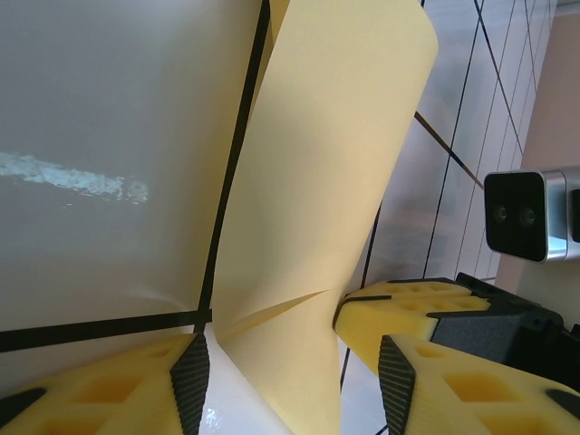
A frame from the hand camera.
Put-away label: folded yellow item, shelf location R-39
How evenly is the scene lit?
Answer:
The light is uneven, with a bright glare on part of the tiled surface and softer shadow elsewhere.
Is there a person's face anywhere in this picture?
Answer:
No, there isn't.
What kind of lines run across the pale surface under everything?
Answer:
Dark straight lines, like a grid of tiles
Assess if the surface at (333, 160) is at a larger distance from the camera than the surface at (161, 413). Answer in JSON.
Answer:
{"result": true}
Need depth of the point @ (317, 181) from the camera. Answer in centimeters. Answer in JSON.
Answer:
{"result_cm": 11.7}
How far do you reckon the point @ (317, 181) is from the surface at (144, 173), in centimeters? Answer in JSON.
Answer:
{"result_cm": 5.6}
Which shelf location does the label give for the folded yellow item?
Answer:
R-39
